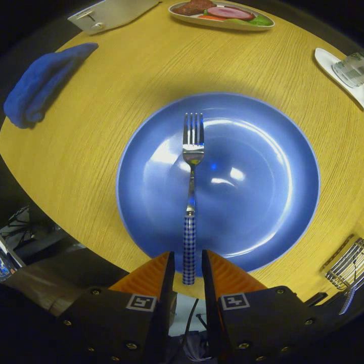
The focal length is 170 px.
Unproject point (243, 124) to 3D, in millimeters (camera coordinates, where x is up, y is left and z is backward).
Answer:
(65, -60, -148)

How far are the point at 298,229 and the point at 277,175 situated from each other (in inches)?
2.84

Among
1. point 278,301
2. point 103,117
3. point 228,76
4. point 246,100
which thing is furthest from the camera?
point 103,117

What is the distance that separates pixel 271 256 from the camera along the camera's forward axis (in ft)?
0.47

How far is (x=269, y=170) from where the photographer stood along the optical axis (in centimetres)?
15.5

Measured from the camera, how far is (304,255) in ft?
0.55

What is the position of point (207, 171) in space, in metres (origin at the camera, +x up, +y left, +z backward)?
(0.012, -0.024, -0.161)

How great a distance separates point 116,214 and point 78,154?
4.05 inches

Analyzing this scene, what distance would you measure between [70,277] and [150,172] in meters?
0.28

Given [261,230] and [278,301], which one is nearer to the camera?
[278,301]

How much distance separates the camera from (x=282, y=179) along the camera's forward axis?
0.15m

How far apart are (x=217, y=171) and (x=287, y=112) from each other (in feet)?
0.40

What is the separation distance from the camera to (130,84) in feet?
0.54

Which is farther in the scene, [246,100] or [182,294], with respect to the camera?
[182,294]

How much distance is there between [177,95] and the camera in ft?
0.53

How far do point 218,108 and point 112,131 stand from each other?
12.1 cm

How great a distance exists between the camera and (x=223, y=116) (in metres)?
0.14

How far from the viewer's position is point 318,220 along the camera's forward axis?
16.1 cm

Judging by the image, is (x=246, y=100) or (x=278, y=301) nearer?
(x=278, y=301)

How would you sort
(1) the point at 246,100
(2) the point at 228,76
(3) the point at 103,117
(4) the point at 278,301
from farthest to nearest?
1. (3) the point at 103,117
2. (2) the point at 228,76
3. (1) the point at 246,100
4. (4) the point at 278,301

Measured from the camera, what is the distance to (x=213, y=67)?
152 mm

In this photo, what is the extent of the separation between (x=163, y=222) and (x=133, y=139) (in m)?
0.10

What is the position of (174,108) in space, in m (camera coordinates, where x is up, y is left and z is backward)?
(0.072, 0.007, -0.129)
